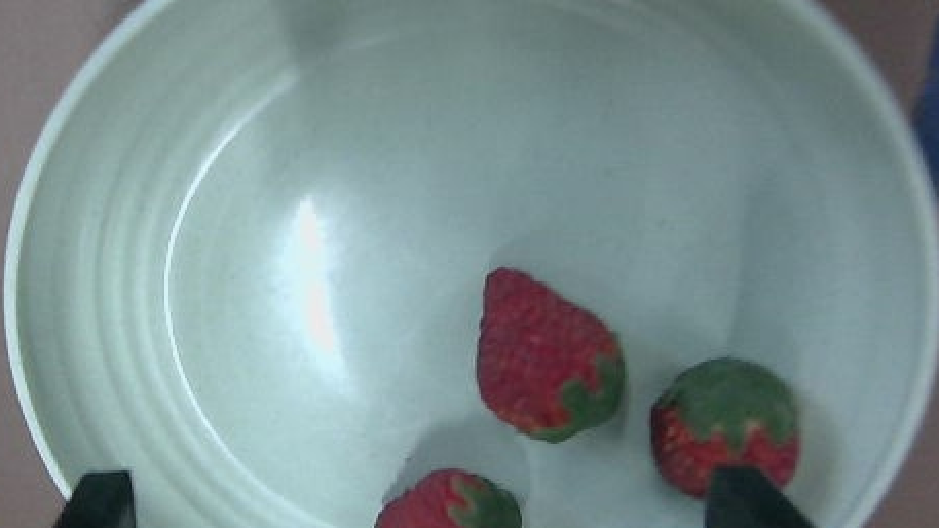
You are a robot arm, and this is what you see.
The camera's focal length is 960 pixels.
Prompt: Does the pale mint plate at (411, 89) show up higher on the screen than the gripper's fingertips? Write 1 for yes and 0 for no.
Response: 1

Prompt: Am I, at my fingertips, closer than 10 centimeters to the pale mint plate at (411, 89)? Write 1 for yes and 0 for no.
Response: 1

